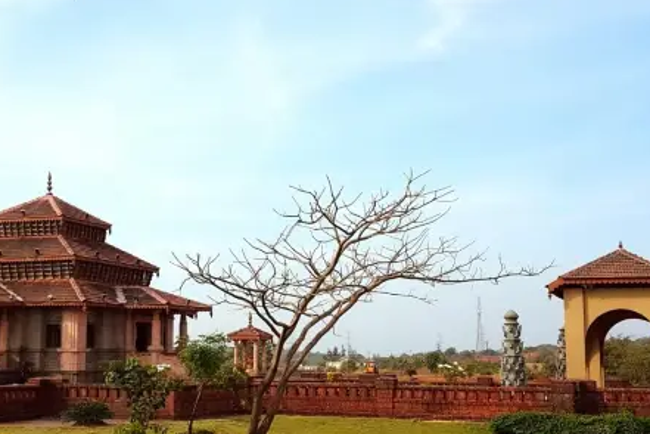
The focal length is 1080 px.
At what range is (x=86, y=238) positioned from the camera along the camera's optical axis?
139 feet

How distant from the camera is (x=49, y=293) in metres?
38.2

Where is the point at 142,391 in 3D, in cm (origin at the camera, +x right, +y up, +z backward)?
(-324, -310, -1902)

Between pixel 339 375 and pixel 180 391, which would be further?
pixel 339 375

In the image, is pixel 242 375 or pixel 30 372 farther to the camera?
pixel 30 372

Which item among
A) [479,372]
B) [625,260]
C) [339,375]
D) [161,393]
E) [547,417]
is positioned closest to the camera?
[161,393]

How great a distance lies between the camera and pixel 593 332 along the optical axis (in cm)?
3599

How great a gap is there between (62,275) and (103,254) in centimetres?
279

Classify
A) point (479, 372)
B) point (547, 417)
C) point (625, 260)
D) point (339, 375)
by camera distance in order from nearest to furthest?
point (547, 417) < point (625, 260) < point (339, 375) < point (479, 372)

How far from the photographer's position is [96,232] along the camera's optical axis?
43.3 metres

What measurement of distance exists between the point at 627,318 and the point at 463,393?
24.7 feet

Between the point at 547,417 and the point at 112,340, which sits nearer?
the point at 547,417

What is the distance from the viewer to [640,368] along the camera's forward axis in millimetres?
55477

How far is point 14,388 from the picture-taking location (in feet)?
98.8

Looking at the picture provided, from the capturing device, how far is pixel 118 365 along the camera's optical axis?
110ft

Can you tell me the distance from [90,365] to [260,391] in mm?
23022

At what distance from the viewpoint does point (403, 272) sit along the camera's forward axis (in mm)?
16484

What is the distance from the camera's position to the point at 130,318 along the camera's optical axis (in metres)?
40.0

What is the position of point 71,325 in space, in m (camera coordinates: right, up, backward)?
(-8.95, -3.83, -37.67)

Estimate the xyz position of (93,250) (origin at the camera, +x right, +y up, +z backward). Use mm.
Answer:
(-9015, -1293, -41574)

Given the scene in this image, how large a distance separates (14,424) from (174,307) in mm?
12213

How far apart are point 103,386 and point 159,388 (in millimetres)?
11699

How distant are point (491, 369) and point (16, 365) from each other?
30461 millimetres
